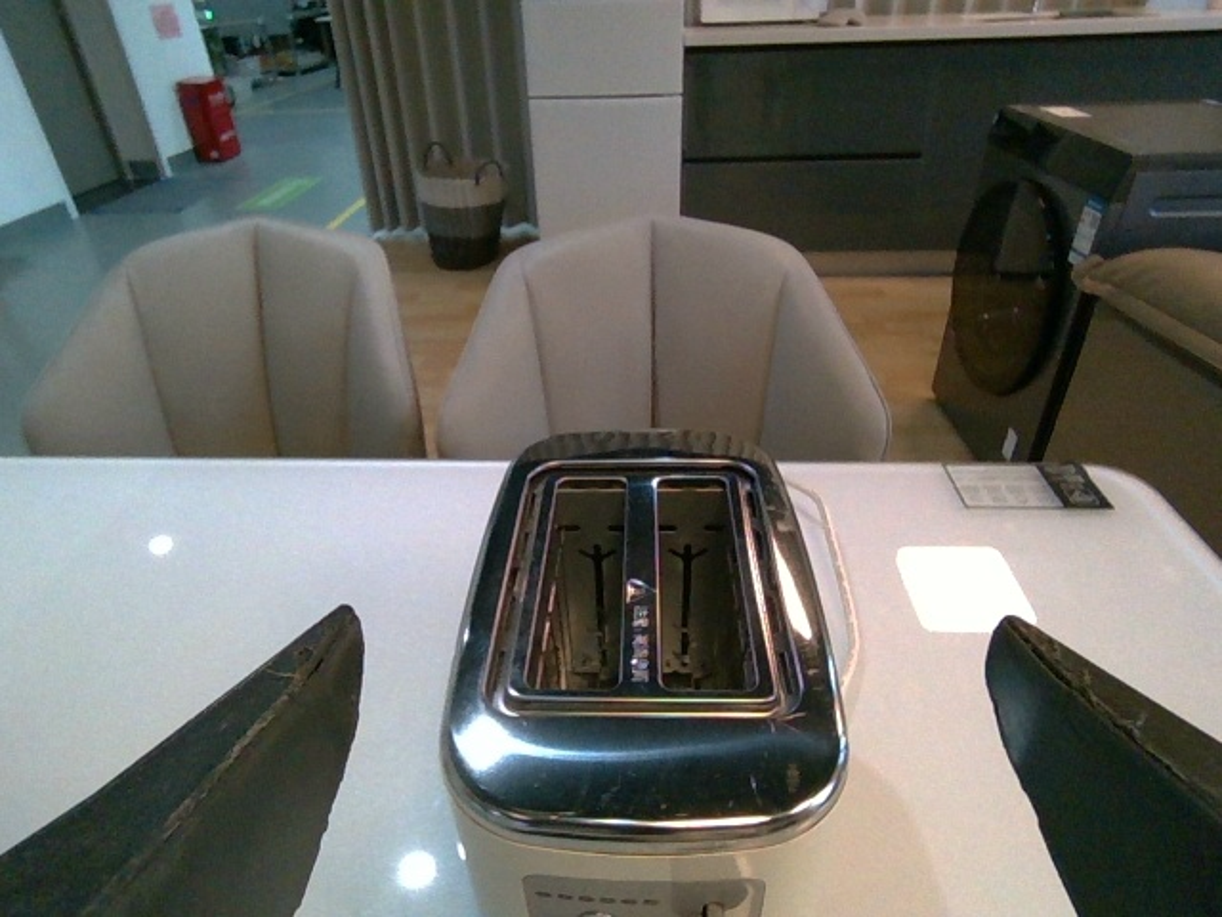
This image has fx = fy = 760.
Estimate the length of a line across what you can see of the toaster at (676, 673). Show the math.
Real size ≈ 14.8 cm
Endpoints: (451, 673), (835, 673)
Size in the image = 835 − 451 = 384 px
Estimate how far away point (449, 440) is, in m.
0.816
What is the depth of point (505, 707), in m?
0.279
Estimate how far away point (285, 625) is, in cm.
58.5
